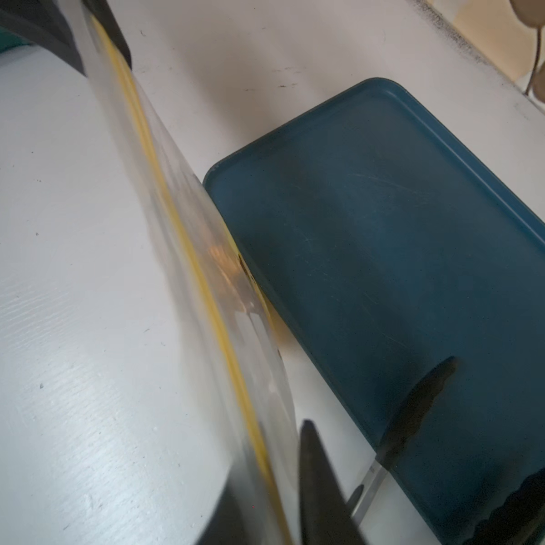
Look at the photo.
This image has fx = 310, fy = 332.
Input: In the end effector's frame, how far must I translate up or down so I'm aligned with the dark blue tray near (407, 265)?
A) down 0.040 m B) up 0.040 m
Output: A
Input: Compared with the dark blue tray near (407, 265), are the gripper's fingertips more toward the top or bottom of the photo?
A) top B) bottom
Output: B
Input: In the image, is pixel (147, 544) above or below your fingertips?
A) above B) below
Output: B
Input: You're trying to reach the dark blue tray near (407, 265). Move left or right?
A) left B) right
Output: B
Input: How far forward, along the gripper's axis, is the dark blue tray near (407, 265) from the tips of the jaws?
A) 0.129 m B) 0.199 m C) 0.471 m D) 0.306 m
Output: B
